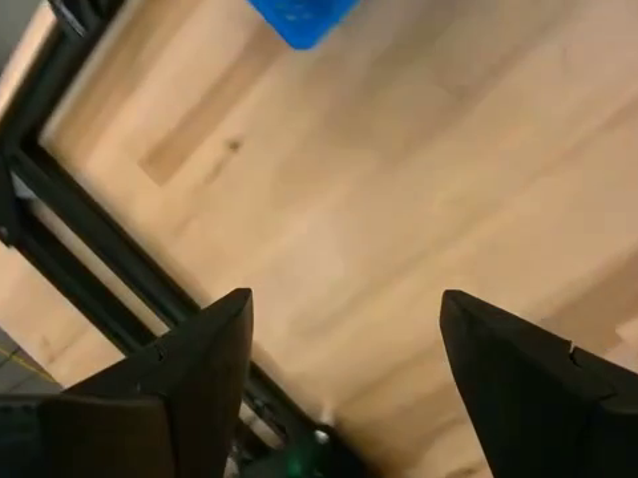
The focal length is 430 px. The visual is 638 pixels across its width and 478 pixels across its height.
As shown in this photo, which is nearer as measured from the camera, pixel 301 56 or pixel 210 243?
pixel 301 56

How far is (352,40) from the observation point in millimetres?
249

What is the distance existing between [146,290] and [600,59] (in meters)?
0.325

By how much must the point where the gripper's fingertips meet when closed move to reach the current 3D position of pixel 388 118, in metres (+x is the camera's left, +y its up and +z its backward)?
(-0.034, 0.092, -0.150)

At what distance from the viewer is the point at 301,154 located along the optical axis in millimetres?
279

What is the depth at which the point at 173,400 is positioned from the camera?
6.0cm

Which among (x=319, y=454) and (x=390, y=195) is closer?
(x=390, y=195)

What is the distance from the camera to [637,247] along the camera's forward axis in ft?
0.830

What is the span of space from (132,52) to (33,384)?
6.614ft

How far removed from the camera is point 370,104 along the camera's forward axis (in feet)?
0.850

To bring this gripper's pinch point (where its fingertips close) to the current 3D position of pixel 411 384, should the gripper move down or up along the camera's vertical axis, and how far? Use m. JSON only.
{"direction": "down", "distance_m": 0.088}

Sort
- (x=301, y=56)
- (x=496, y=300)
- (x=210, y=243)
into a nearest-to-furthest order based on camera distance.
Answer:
(x=301, y=56)
(x=496, y=300)
(x=210, y=243)

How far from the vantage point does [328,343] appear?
32.3 cm

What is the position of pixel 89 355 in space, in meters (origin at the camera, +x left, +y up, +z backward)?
(0.206, -0.105, -0.379)

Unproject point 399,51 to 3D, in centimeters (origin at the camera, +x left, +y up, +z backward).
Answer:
(-4.6, 10.7, -24.6)

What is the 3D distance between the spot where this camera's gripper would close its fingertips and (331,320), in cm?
21.0

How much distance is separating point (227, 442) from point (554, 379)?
2.43 inches

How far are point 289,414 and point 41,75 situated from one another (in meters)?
0.305

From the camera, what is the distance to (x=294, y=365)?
0.337 m

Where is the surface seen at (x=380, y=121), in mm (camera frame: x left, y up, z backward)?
(-37, 71, -261)

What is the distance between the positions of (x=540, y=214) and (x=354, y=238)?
0.114 meters

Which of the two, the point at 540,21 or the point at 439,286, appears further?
the point at 439,286

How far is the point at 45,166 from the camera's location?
0.315 metres

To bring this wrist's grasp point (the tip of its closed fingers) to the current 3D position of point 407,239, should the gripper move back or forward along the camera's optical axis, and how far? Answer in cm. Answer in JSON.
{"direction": "forward", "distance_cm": 17.3}

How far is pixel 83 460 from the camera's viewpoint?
41 millimetres

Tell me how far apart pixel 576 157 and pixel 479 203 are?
2.25 inches

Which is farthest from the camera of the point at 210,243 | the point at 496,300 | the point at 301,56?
the point at 210,243
